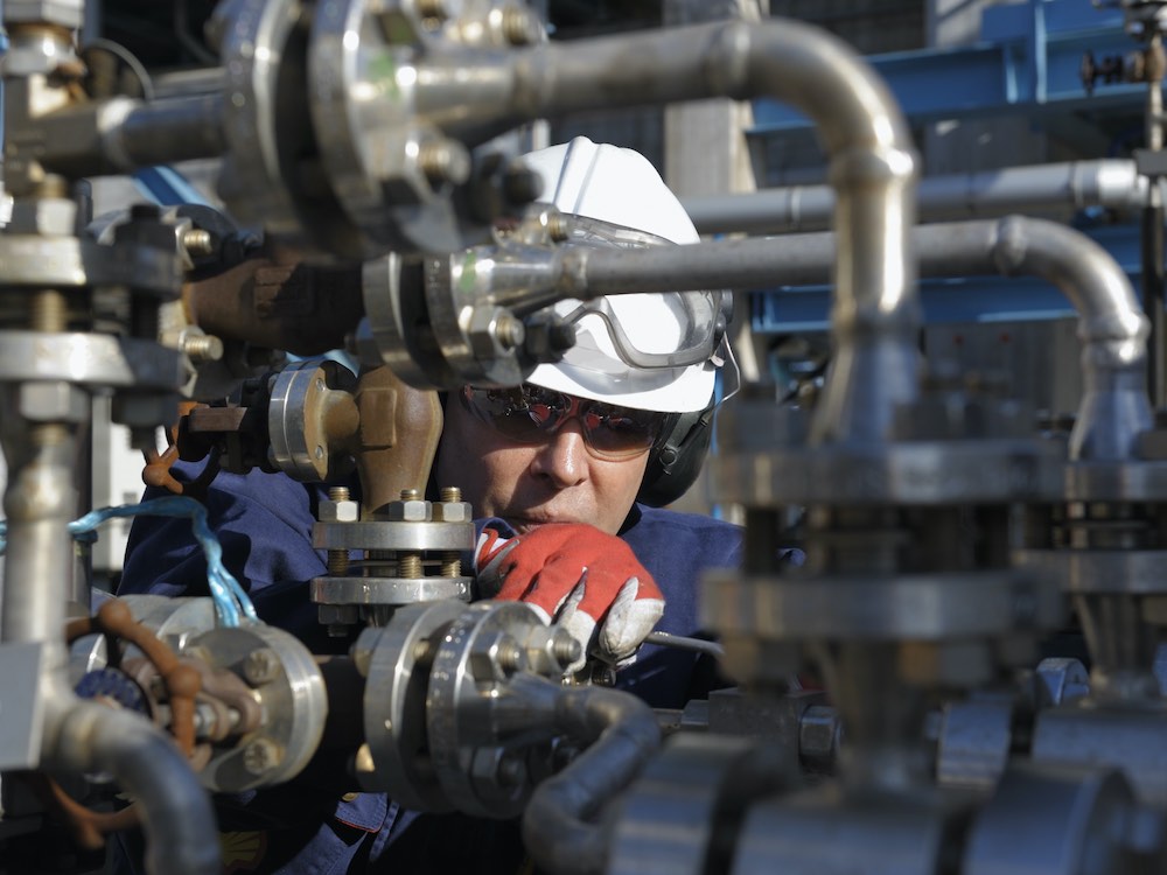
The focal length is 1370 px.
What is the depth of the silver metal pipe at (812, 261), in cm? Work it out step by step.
Edge pixels: (592, 257), (1132, 443)
Real size ≈ 33.5 cm
Size in the image = √((1132 − 592)² + (443 − 257)²) = 571 px
Depth = focal length × real size / size in the image = 1370 × 33.5 / 571 = 80.4 cm
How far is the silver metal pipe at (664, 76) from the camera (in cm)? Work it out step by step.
Edge pixels: (515, 52), (895, 426)
Real size ≈ 22.2 cm
Size in the image = √((895 − 515)² + (426 − 52)²) = 533 px
Depth = focal length × real size / size in the image = 1370 × 22.2 / 533 = 57.1 cm
